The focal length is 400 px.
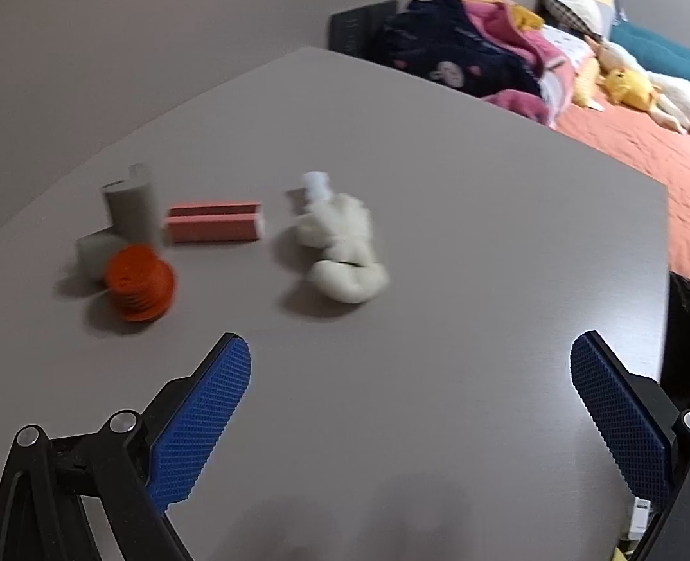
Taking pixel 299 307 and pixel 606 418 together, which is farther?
pixel 299 307

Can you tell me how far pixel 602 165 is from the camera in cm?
32.4

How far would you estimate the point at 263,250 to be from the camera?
0.833ft

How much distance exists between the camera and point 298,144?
1.078 feet

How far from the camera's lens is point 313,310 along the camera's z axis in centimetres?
22.7

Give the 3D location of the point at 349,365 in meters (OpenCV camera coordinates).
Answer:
(0.001, 0.045, 0.206)

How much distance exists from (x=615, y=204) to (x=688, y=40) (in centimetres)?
273.5

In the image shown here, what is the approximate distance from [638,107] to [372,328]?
141.5 cm

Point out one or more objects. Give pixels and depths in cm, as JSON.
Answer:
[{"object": "table", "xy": [442, 186], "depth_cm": 29.6}, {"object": "crumpled white wad", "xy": [340, 243], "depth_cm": 22.7}]

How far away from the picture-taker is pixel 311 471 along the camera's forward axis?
6.76 inches

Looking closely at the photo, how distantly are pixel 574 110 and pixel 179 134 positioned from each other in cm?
110.6

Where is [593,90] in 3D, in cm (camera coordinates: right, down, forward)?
(83.9, -64.4, 104.8)

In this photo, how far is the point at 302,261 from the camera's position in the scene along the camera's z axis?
249mm

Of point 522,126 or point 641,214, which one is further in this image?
point 522,126

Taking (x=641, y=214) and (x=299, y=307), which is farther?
(x=641, y=214)

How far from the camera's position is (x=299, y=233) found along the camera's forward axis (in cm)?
24.4

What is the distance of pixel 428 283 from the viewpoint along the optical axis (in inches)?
9.39

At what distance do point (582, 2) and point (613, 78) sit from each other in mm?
489
